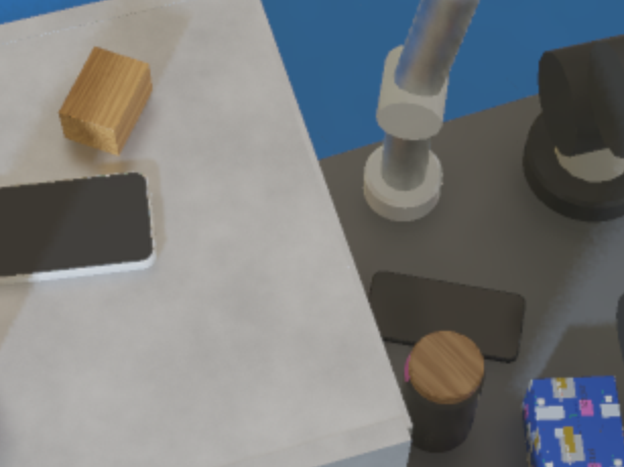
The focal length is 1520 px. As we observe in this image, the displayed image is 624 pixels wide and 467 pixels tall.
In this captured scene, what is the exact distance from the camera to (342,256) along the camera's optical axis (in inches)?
37.35

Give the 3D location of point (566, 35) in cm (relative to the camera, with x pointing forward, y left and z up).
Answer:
(249.9, -41.6, 32.4)

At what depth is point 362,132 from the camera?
2.40 meters

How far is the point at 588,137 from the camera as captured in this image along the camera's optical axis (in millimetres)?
1370

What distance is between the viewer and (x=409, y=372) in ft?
4.20

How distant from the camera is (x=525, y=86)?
2.45 m

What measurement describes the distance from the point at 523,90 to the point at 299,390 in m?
1.61

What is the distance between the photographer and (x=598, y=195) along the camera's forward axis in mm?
1466

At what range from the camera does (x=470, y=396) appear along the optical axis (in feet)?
4.20

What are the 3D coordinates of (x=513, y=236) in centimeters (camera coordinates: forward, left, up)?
(148.4, -19.7, -0.3)

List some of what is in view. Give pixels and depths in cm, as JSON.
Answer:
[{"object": "phone", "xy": [448, 309], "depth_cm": 143.5}, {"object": "jar", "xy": [442, 390], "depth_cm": 126.6}, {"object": "box", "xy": [578, 459], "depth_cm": 130.2}]

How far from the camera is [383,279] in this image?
145.0cm
